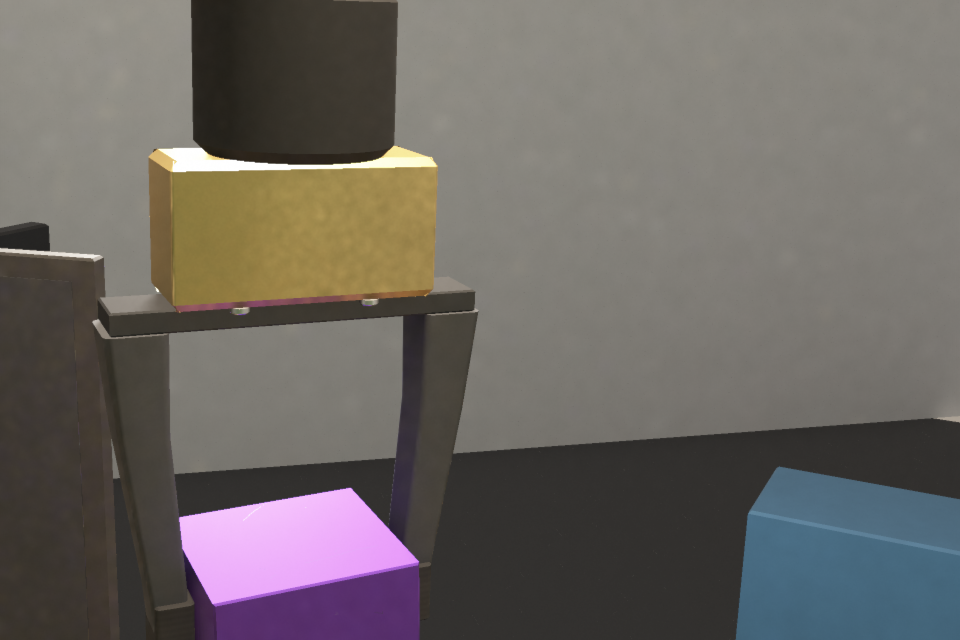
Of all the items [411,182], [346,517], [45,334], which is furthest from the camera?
[45,334]

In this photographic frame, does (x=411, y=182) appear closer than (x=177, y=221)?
No

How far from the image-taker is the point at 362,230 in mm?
314

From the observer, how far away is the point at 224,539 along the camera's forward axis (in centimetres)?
34.1

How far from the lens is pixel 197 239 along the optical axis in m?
0.296

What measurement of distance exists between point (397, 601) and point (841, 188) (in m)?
4.193

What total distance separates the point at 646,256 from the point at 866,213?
32.89 inches

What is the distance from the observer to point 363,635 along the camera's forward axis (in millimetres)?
327

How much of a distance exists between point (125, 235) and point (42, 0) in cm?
68.6

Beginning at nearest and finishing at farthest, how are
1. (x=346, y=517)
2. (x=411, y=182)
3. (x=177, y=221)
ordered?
(x=177, y=221) < (x=411, y=182) < (x=346, y=517)

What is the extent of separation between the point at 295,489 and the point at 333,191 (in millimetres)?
3550

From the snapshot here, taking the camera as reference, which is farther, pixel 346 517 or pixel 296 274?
pixel 346 517

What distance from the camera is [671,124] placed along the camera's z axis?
4.047 meters

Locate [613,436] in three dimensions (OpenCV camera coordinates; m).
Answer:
(0.458, 0.400, 4.279)

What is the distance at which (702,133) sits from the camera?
408.7cm

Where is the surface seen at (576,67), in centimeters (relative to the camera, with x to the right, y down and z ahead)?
(30.2, -79.1, 390.5)

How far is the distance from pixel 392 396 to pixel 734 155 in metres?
1.384

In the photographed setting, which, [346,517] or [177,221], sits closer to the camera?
[177,221]

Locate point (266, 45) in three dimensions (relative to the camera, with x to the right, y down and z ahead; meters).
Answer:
(-0.049, -0.063, 0.284)

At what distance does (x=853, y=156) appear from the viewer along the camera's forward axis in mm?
4273

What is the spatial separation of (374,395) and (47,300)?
3.540 metres

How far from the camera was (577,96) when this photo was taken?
3930 mm

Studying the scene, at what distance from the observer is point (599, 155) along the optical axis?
400.2cm
